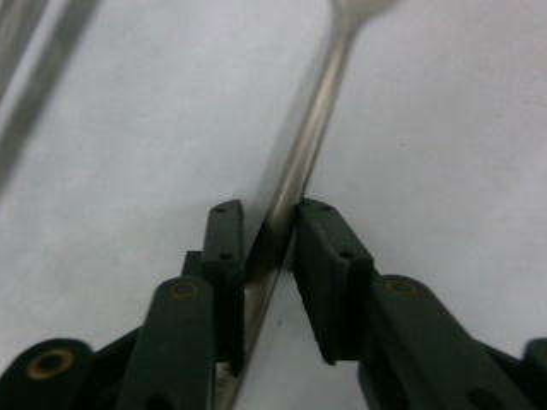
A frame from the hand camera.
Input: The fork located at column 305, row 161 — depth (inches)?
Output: Its depth is about 4.1 in.
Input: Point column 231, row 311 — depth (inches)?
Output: Its depth is about 2.7 in.
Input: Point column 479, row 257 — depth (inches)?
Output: Its depth is about 4.6 in.
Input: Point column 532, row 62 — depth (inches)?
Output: Its depth is about 4.2 in.
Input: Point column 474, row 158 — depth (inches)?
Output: Its depth is about 4.3 in.
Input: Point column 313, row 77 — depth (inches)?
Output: Its depth is about 4.0 in.
